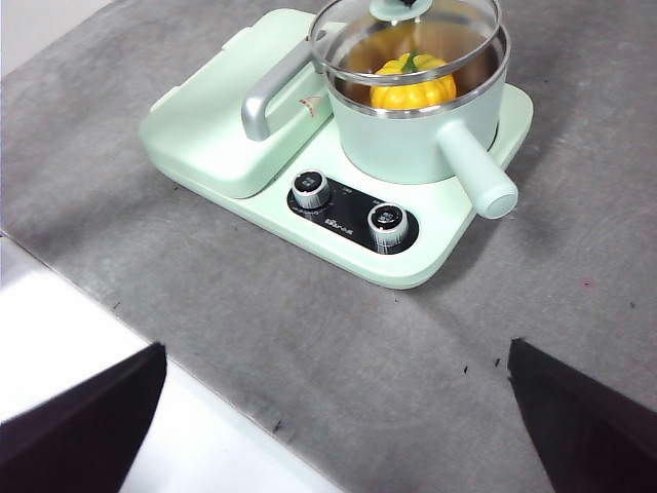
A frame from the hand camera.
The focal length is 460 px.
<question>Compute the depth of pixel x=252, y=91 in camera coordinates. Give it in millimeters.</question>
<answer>434 mm</answer>
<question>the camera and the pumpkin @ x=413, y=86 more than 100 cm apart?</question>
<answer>no</answer>
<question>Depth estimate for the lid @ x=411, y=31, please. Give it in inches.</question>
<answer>16.4 in</answer>
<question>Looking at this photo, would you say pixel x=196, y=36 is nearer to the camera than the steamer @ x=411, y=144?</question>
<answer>no</answer>
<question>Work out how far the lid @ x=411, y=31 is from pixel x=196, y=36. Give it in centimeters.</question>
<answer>47.2 cm</answer>
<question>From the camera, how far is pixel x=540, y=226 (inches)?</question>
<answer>17.5 in</answer>
